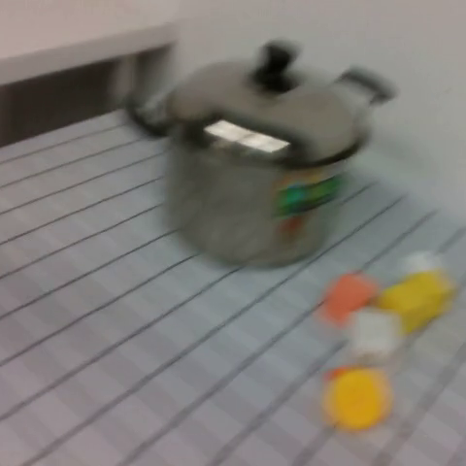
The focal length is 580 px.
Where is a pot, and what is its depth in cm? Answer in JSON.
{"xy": [239, 218], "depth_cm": 56.9}
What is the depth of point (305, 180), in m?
0.552
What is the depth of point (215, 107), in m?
0.565
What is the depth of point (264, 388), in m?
0.497
